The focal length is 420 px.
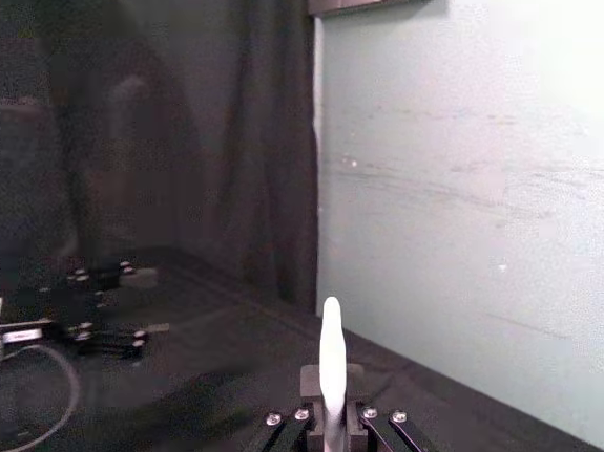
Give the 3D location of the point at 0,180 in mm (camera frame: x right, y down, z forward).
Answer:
(-509, -76, 692)

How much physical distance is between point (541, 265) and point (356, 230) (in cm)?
37.2

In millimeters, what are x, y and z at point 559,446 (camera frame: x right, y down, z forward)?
(231, 198, 369)

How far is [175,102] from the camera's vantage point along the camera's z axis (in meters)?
0.823

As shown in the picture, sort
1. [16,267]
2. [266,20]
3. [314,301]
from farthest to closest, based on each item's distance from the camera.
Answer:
[314,301] → [266,20] → [16,267]

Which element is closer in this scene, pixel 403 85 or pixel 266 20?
pixel 403 85

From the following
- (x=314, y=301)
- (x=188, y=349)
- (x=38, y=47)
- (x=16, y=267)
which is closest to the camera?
(x=188, y=349)

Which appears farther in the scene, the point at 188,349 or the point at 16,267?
the point at 16,267

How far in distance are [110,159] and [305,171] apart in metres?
0.397

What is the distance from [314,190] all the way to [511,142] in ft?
1.351

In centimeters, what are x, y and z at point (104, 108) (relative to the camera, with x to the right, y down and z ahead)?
(-36.5, -21.8, 75.9)

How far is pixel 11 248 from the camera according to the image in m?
0.727

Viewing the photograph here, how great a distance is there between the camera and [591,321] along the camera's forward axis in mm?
633

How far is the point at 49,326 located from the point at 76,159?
1.679 feet

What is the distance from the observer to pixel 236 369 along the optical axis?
1.549 feet

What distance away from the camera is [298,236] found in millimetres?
955

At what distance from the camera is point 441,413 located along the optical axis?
0.409 metres

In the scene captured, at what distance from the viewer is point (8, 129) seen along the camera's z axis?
2.229 ft

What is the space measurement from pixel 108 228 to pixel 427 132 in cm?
64.7

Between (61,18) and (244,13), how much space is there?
0.331 m

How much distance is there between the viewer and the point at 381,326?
0.921 m

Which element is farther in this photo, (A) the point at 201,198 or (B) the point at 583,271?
(A) the point at 201,198

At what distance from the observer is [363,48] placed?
82.2 centimetres
